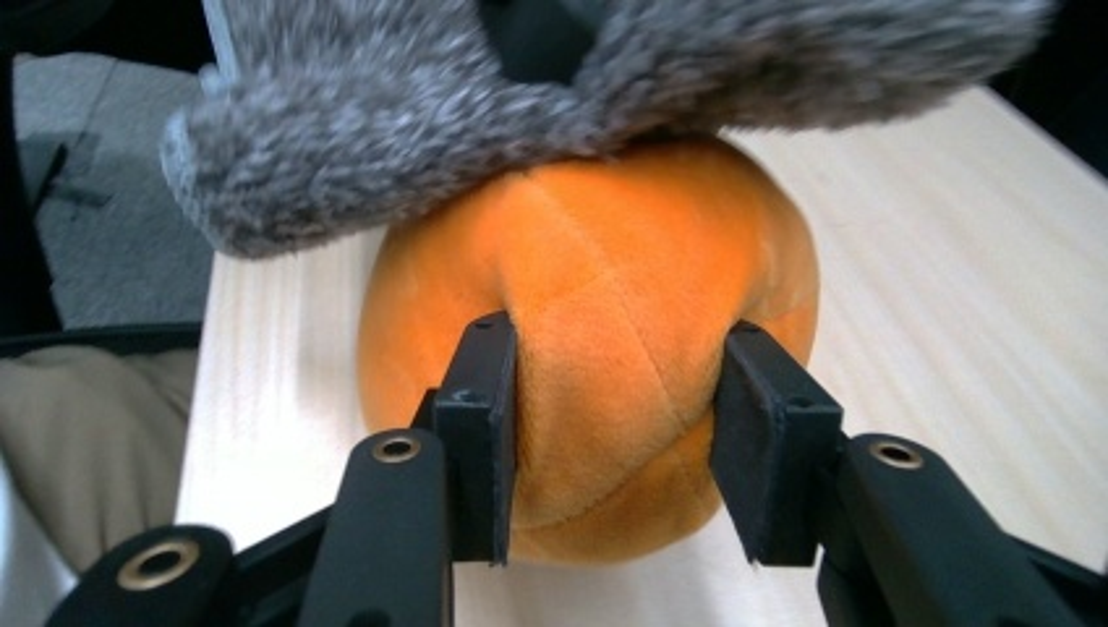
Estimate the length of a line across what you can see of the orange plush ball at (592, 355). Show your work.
Real size ≈ 7.3 cm
Endpoints: (554, 163), (633, 557)
Size in the image = √((633 − 554)² + (557 − 163)²) = 402 px
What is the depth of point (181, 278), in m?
1.031
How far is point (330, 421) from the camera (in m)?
0.203
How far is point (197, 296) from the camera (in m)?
1.013
